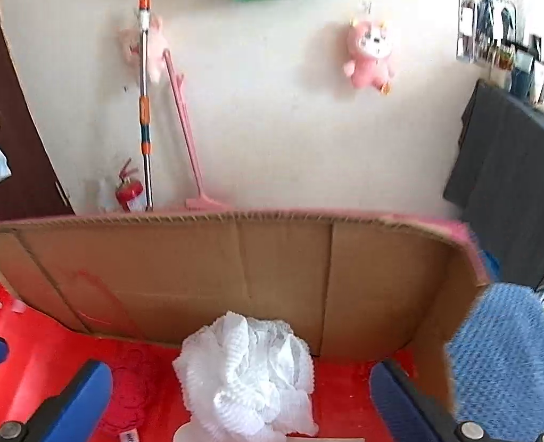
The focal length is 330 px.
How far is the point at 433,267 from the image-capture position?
161mm

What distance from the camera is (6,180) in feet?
3.342

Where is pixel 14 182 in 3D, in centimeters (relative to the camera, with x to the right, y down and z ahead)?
(-107.7, -21.2, 106.9)

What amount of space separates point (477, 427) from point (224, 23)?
44.78 inches

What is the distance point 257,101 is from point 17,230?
1.037 m

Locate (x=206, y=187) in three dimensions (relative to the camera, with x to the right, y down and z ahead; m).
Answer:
(-0.275, -0.144, 1.362)

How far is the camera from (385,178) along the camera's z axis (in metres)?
1.275

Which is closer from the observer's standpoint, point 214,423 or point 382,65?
point 214,423

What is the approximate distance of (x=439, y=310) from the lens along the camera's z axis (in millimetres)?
168

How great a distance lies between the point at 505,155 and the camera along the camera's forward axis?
2.679ft

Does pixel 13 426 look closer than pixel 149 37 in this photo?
Yes

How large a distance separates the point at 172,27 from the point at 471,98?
1.075 meters

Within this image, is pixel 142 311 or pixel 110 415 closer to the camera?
pixel 110 415

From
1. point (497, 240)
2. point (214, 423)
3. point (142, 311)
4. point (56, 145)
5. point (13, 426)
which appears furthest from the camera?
point (56, 145)

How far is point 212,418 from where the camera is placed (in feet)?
0.532

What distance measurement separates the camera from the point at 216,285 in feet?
0.633

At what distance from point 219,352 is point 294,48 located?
104.5 cm

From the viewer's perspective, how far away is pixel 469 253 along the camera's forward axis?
133 mm

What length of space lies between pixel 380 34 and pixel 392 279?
3.241 ft

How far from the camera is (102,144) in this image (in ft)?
4.126

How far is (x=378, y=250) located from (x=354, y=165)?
45.31 inches

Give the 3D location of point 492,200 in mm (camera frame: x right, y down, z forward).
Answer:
(735, -97, 909)

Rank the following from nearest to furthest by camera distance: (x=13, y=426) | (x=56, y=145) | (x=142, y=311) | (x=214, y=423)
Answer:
1. (x=13, y=426)
2. (x=214, y=423)
3. (x=142, y=311)
4. (x=56, y=145)
